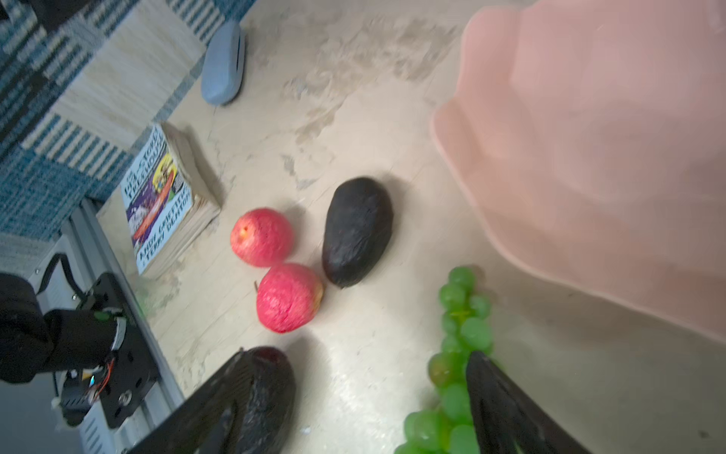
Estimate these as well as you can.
Swinging the camera to the left, is the salmon-pink fruit bowl at 578,129 lost from view earlier or later than the middle of the current shot?
earlier

Which side of the frame should the arm head for if it wants to avoid the salmon-pink fruit bowl at 578,129: right or left?
left

